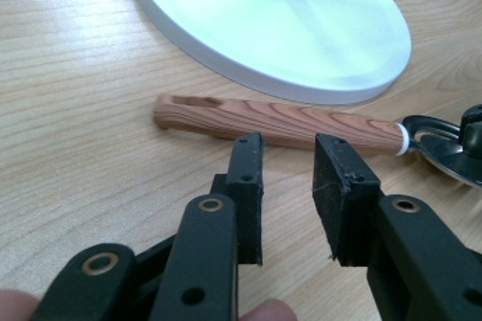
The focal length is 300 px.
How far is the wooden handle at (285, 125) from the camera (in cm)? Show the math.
Real size ≈ 11.7 cm
Opposite edges: (153, 108), (405, 141)
Size in the image = √((405 - 153)² + (141 - 108)²) = 254 px
Distance from the camera = focal length × real size / size in the image = 300 × 11.7 / 254 = 13.8 cm
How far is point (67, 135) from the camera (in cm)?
11.8
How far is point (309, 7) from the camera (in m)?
0.21
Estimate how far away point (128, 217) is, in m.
0.11
